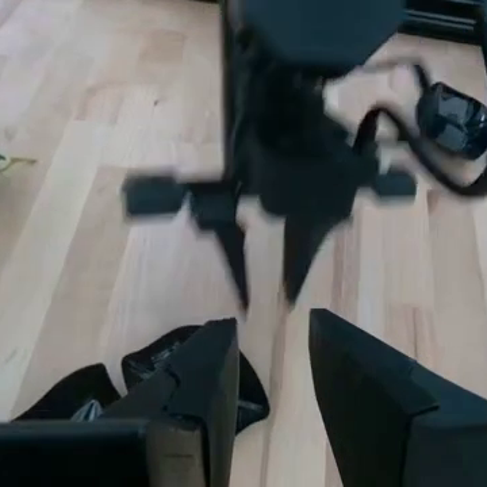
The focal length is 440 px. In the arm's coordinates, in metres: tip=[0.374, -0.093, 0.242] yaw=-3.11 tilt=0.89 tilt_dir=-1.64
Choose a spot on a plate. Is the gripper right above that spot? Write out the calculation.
Plate: pixel (252, 391)
Spot straight below the gripper: (204, 445)
Offset right in the image ≈ 0.034 m
Offset up in the image ≈ 0.037 m
Image right, in the arm's axes = (cos(yaw), sin(yaw)) = (cos(-3.11), sin(-3.11)) = (-1.000, -0.032)
Image up, in the arm's axes = (-sin(yaw), cos(yaw)) = (0.032, -1.000)
Move = offset right * image right + offset up * image up = 0.034 * (-1.000, -0.032) + 0.037 * (0.032, -1.000) = (-0.033, -0.038) m
Target = tip + move = (0.374, -0.093) + (-0.033, -0.038) = (0.341, -0.131) m
Length of the move = sqrt((-0.033)^2 + (-0.038)^2) = 0.050 m
Lined up (within 0.02 m)? 0.050 >= 0.02, so no
